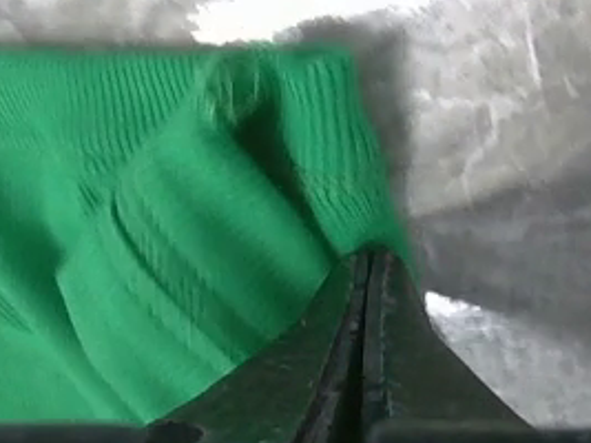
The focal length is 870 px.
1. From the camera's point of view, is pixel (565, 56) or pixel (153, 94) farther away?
pixel (153, 94)
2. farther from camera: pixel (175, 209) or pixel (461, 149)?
pixel (175, 209)
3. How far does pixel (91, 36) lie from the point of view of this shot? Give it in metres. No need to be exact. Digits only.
0.17
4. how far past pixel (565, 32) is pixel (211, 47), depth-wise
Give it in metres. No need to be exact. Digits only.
0.03
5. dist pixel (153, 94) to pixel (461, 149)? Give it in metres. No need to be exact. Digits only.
0.06
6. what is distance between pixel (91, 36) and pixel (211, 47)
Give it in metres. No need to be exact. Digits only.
0.03
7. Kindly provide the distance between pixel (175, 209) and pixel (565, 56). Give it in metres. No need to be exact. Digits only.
0.07
